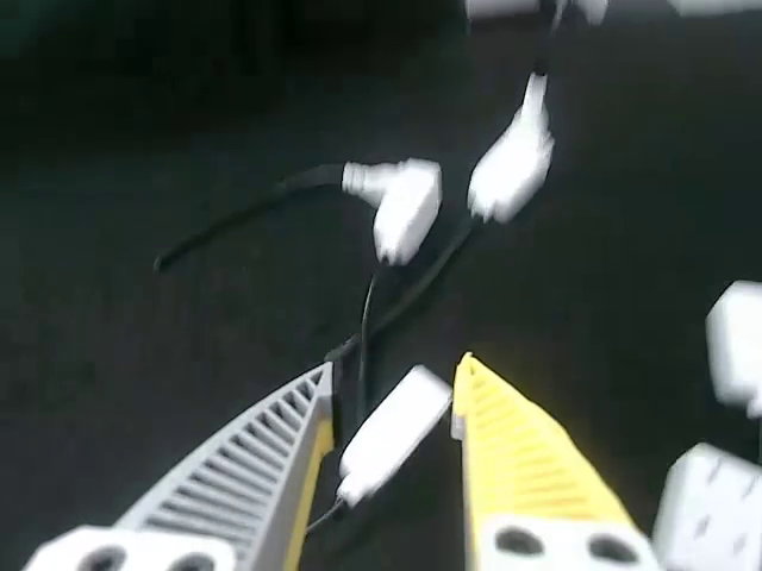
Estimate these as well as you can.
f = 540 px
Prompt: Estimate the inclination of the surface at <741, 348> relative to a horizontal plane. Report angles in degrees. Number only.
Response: 6

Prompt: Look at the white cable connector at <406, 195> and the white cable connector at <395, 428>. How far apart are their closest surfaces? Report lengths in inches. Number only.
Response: 2.8

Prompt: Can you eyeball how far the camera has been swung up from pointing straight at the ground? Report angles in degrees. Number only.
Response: 34

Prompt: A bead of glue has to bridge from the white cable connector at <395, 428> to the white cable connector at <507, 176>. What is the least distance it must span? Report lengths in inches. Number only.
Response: 4.2

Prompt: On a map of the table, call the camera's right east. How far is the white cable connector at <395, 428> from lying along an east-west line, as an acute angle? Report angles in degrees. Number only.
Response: 49

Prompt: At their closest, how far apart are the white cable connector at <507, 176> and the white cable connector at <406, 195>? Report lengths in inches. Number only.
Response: 0.6

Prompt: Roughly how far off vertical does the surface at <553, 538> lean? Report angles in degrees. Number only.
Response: 60

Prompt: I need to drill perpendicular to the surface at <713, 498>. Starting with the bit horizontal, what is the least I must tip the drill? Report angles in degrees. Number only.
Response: 89

